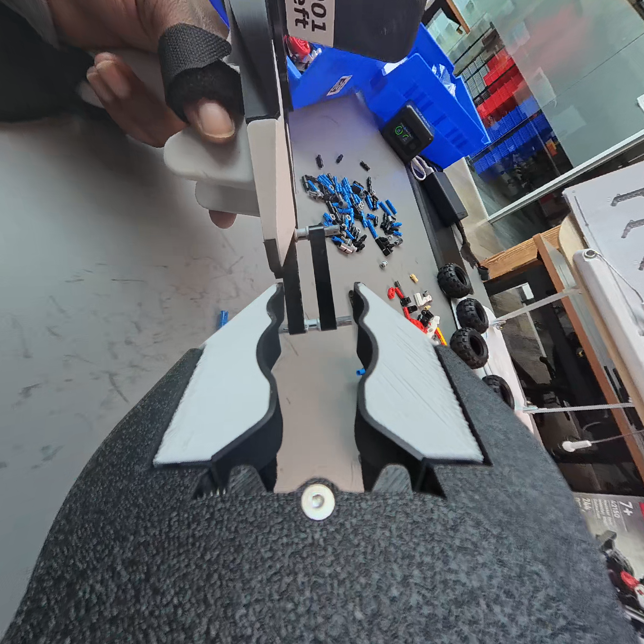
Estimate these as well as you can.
### Tell me if the spot at pixel (169,469) is farther away than the spot at pixel (286,388). (Y/N)
N

### Tell me if the spot at pixel (602,83) is farther away than the spot at pixel (330,339). (Y/N)
Y

### Tell me if the spot at pixel (604,37) is farther away than the spot at pixel (401,46). (Y/N)
Y

### quick q: the spot at pixel (55,400) under 220 millimetres from the cam? (Y/N)
Y

### Based on this photo, what's the distance between the spot at pixel (330,339) and the spot at pixel (55,400)?
roughly 181 millimetres

### What's the spatial distance between the spot at pixel (602,83) and the spot at pixel (169,469)?
roughly 4952 millimetres

### What distance separates the spot at pixel (604,37) from the spot at pixel (286,388)?
roughly 5176 millimetres

